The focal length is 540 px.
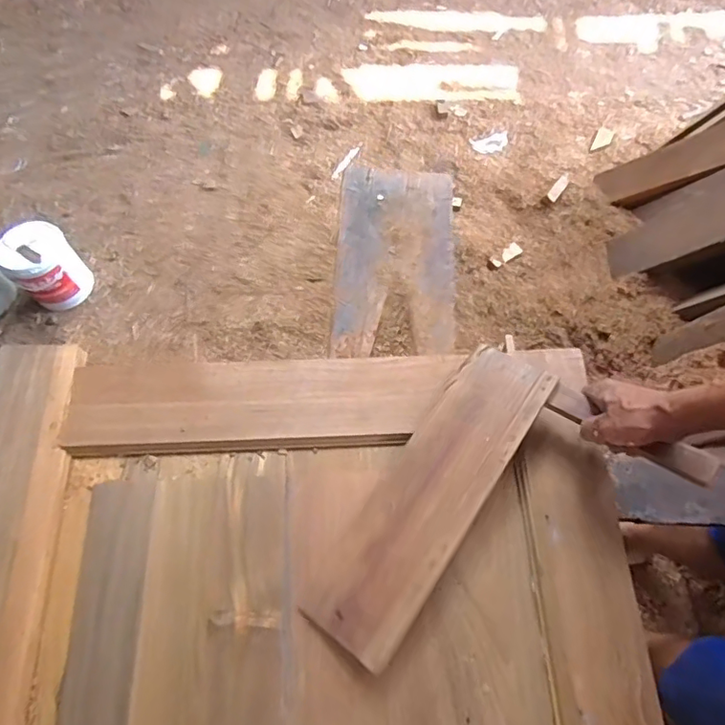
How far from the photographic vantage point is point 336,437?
708mm

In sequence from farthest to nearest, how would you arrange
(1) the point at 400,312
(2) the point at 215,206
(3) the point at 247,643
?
(2) the point at 215,206
(1) the point at 400,312
(3) the point at 247,643

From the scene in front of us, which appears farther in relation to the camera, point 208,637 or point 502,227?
point 502,227

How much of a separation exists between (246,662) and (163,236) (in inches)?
57.13

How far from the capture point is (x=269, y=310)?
1.651 meters

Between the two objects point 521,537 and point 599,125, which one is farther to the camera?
point 599,125

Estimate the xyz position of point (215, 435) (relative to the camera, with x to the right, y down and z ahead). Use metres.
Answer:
(-0.189, 0.094, 0.704)

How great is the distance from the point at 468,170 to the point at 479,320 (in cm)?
61.5

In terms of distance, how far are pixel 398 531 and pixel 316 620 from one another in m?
0.135

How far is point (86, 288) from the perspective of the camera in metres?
1.641

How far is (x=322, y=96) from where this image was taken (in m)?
2.005

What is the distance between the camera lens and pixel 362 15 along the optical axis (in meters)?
2.179

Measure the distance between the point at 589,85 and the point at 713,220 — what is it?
1.080 m

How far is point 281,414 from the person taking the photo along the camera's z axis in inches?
28.06

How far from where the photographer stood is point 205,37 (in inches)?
83.21

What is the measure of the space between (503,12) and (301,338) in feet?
5.339

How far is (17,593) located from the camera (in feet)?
2.098

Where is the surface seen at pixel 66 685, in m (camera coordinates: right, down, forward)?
(-0.327, 0.357, 0.609)

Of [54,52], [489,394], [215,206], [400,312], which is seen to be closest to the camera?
[489,394]

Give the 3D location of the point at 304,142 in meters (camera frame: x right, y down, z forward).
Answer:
(-0.203, -0.776, 1.922)

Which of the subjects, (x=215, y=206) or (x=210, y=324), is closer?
(x=210, y=324)

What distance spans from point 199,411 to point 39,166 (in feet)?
5.508

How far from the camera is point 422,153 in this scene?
1906 mm
